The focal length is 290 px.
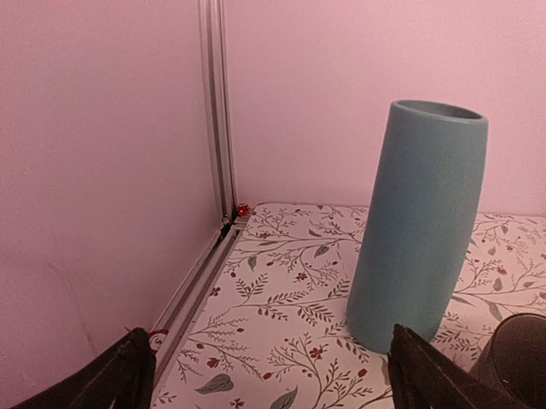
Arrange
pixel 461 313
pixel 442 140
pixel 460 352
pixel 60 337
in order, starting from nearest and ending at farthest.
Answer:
pixel 442 140, pixel 60 337, pixel 460 352, pixel 461 313

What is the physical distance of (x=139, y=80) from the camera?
281 mm

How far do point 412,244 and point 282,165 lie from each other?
0.346 m

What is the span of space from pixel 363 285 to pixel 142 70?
31.4cm

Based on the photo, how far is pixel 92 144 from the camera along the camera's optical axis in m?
0.226

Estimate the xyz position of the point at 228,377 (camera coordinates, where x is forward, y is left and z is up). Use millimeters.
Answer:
(225, 38, -159)

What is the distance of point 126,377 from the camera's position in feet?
0.240

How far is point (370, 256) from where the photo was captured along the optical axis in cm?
21.3

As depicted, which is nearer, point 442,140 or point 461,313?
point 442,140

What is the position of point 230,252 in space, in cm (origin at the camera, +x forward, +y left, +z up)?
(41.6, 5.8, -7.6)

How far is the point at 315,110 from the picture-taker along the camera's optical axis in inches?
17.84

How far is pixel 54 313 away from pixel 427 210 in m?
0.292

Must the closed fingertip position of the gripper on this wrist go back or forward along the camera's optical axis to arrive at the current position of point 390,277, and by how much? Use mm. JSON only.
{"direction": "forward", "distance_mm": 106}

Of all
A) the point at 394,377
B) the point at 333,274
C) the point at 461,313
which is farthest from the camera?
the point at 333,274

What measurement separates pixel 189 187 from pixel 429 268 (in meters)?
0.343

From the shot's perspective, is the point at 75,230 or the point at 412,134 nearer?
the point at 412,134

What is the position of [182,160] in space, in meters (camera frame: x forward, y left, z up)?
(0.398, 0.124, 0.057)

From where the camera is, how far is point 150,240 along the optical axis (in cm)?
32.8

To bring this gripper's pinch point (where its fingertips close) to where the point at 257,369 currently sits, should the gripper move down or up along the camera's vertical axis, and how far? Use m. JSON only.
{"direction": "down", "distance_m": 0.101}

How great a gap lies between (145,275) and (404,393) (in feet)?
1.016

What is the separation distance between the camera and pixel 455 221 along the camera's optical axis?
0.551 feet

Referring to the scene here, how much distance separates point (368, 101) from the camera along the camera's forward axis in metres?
0.428

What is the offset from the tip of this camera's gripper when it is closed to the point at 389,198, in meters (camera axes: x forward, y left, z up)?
(0.092, -0.080, 0.053)

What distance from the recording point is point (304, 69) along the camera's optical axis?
0.427 metres

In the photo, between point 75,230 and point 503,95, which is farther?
point 503,95

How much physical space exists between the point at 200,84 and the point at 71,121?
0.266 m

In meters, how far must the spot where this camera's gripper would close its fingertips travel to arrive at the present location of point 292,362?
0.176
